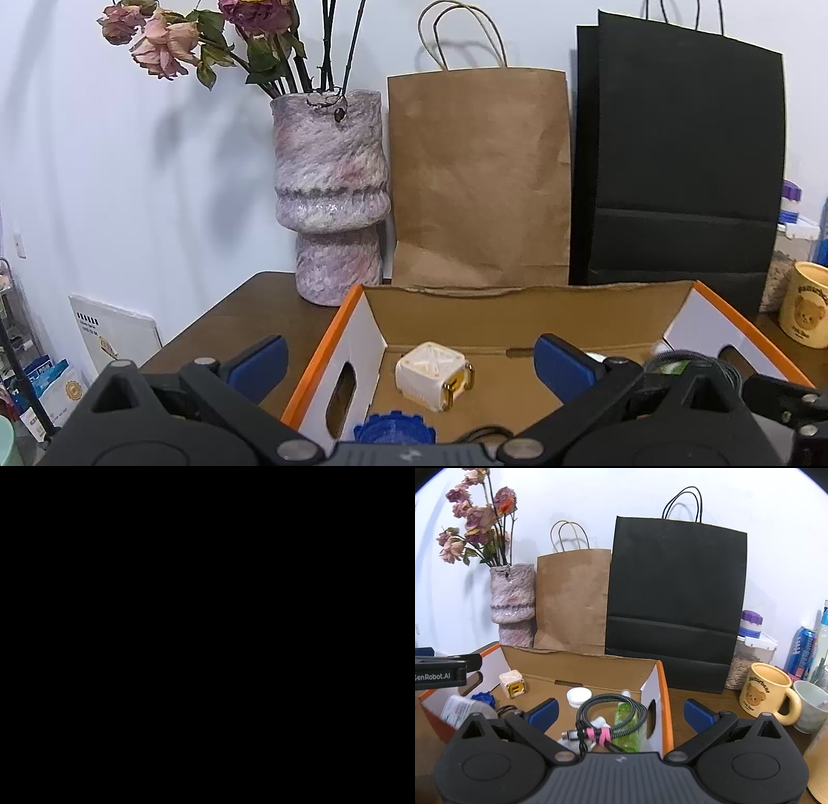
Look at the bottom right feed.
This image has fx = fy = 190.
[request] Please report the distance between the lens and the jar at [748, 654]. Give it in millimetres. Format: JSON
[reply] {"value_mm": 323}
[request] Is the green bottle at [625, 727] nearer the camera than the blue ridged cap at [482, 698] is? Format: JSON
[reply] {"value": true}
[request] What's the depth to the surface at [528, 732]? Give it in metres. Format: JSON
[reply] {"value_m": 0.066}
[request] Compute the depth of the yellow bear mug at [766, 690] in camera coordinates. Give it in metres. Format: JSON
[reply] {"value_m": 0.254}
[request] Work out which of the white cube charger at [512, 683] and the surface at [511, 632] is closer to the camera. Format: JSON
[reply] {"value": "white cube charger at [512, 683]"}
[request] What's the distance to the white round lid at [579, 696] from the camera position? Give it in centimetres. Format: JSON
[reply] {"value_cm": 29.6}
